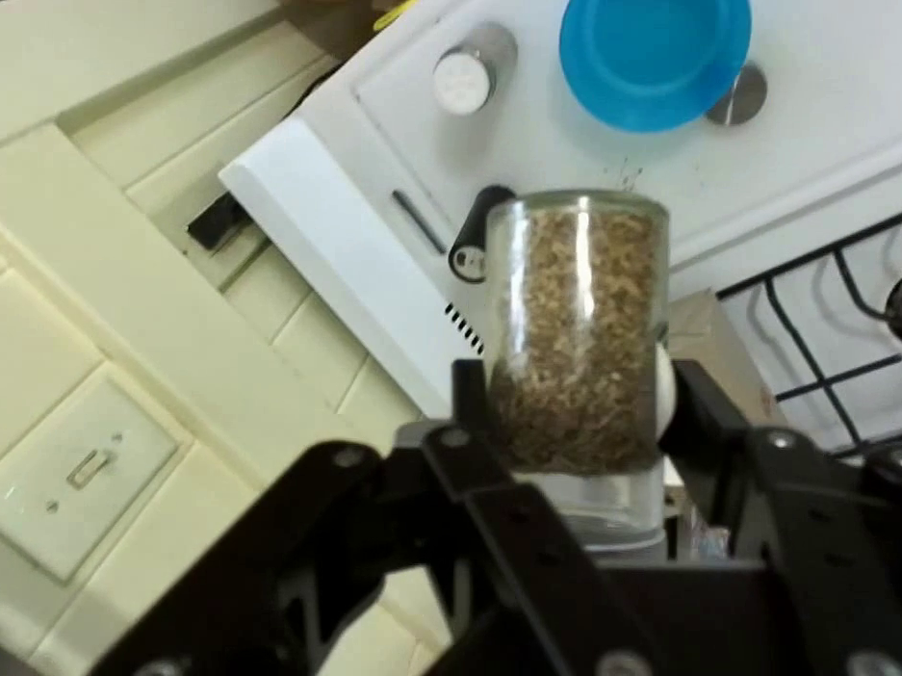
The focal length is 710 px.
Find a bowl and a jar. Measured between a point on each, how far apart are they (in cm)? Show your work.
Bowl: at (653, 106), depth ≈ 50.4 cm
Jar: at (579, 314), depth ≈ 14.4 cm
Gap in the image plane ≈ 19.9 cm
Depth gap = 50.4 - 14.4 = 36.0 cm
Straight-line distance = sqrt(gap in the image plane^2 + depth gap^2) = sqrt(19.9^2 + 36.0^2) = 41.1 cm
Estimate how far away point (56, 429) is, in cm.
43.7
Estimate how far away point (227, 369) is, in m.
0.538
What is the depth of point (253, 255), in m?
0.628
